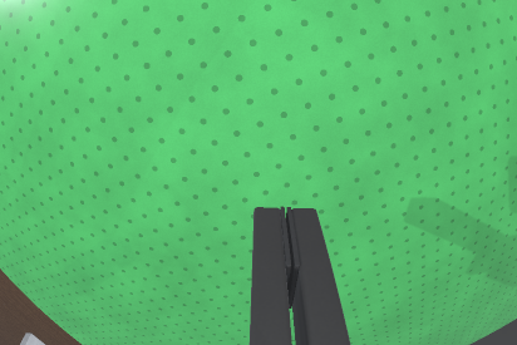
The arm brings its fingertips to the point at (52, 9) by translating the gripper 12.7 centimeters left, 8.9 centimeters up and 7.2 centimeters forward.
